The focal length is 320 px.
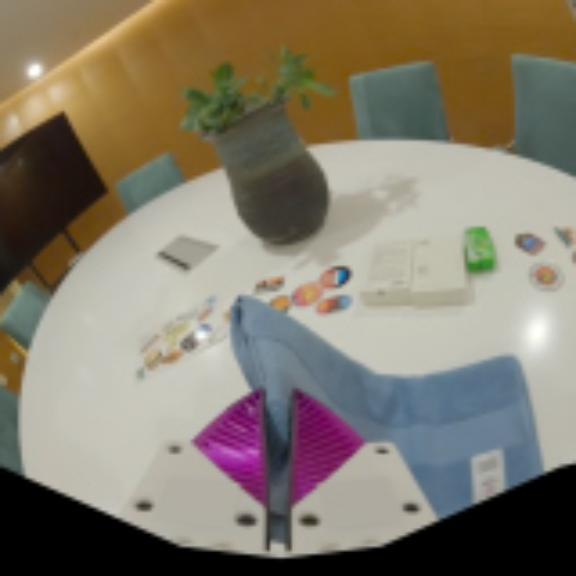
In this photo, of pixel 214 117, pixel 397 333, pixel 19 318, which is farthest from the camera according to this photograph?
pixel 19 318

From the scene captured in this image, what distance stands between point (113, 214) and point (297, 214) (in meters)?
3.695

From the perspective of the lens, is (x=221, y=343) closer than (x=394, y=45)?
Yes

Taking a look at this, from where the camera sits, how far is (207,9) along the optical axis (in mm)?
2164

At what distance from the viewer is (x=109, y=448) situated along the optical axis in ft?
1.354

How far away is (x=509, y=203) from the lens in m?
0.463

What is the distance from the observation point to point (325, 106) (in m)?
2.627

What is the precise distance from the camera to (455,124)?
2.059m

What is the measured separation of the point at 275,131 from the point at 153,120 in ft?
10.865

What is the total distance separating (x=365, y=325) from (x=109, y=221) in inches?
155.86

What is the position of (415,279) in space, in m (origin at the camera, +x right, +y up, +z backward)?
(0.172, 0.011, -0.401)

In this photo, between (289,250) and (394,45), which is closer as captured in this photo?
(289,250)

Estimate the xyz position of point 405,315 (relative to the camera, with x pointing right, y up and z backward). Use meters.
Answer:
(0.157, -0.037, -0.402)

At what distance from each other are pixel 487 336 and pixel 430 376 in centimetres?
10.2

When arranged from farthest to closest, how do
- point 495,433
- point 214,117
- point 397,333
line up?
point 214,117 → point 397,333 → point 495,433

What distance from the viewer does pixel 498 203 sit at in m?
0.478

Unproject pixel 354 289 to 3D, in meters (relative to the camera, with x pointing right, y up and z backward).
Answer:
(0.103, -0.003, -0.481)

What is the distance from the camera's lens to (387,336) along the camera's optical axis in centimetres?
38.8

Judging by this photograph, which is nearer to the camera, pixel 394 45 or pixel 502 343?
pixel 502 343

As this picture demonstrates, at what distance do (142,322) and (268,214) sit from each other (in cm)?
39.0

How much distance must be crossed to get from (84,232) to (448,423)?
4264mm

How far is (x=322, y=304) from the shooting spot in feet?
1.606

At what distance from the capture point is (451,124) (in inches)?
82.08
